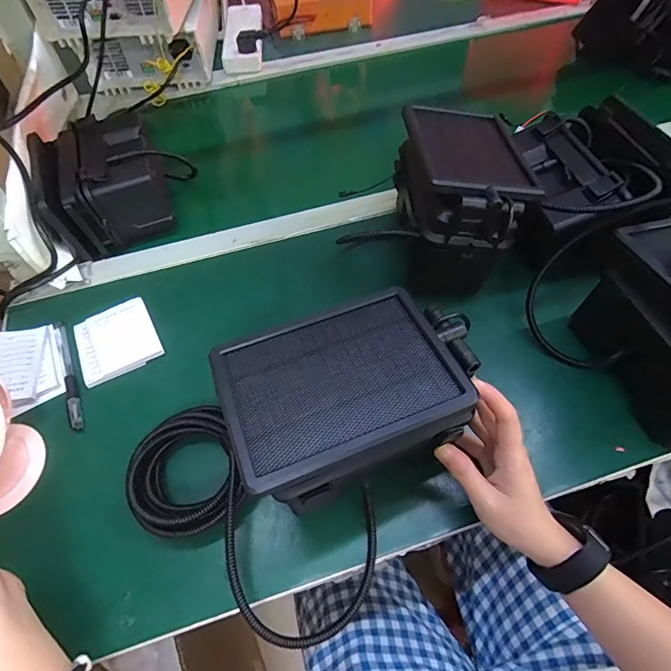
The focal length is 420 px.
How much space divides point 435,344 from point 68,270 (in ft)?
1.531

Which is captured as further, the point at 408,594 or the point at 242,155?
the point at 242,155

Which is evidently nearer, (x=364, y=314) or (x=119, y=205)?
(x=364, y=314)

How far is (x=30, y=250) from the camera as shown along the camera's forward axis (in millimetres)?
476

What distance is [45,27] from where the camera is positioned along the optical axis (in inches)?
26.14

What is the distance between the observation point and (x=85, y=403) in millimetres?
449

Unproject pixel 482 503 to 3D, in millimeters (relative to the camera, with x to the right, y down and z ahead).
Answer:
(118, 136, 341)

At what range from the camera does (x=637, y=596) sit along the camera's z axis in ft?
1.107

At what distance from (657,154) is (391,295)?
0.353m

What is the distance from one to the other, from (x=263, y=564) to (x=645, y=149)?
57.3cm

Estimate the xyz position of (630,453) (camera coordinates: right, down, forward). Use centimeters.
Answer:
(28.2, 11.3, 40.5)

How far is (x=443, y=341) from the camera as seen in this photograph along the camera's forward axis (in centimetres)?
31.8

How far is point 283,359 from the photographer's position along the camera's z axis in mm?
316

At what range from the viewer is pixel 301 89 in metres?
1.407

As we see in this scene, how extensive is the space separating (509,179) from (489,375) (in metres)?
0.201

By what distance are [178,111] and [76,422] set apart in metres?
0.647

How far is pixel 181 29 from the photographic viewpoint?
2.272ft

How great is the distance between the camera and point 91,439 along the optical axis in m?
0.432

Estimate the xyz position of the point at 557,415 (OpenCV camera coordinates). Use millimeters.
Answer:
(228, 82, 435)

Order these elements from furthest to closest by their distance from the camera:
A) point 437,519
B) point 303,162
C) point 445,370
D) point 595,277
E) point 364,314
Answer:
point 303,162 → point 595,277 → point 437,519 → point 364,314 → point 445,370

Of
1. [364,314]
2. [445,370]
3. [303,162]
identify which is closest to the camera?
[445,370]

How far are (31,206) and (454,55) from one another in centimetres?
120.0
